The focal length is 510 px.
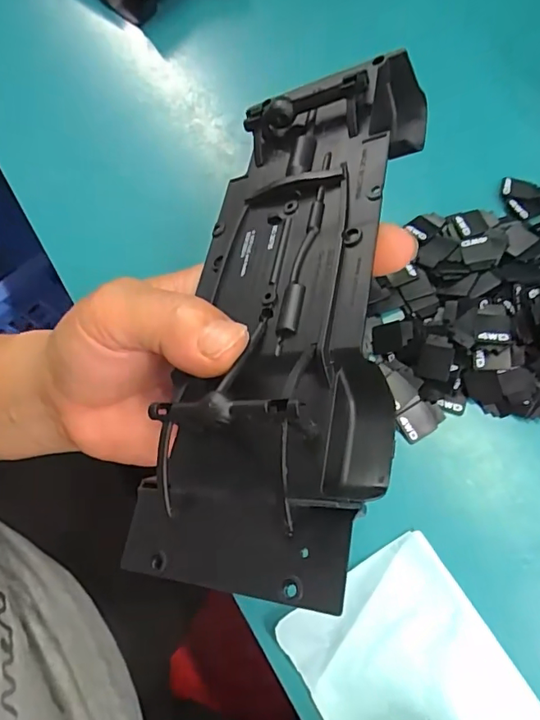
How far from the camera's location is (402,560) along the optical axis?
0.670 ft

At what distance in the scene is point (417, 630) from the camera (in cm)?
19.6

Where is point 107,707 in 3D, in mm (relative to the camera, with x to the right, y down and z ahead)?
(-90, 193, 284)

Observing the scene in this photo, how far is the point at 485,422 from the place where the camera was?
0.22 metres

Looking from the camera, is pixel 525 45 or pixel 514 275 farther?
pixel 525 45

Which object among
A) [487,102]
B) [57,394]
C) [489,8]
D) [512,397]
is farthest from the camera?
[487,102]

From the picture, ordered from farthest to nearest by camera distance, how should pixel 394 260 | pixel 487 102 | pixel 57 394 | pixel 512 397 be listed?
1. pixel 487 102
2. pixel 512 397
3. pixel 57 394
4. pixel 394 260

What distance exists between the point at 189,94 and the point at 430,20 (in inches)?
7.04

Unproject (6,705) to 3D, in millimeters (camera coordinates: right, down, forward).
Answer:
(-97, 127, 188)

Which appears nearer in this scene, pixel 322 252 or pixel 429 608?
pixel 322 252

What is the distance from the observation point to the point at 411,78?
0.668 ft

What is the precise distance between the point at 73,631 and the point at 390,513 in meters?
0.21

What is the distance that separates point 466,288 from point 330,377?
0.11m

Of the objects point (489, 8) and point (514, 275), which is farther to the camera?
point (489, 8)

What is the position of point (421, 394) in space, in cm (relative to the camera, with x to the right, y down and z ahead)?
(6.5, 1.5, 21.8)

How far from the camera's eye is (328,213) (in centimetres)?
17.5

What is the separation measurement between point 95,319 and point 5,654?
13.8 centimetres

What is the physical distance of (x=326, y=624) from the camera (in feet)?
0.66

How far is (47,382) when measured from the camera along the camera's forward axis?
7.73 inches

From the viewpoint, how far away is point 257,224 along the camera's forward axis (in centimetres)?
19.0

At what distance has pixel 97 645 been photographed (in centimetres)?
30.0

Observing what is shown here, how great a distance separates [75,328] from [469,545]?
0.564 ft

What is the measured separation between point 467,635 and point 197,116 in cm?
40.6
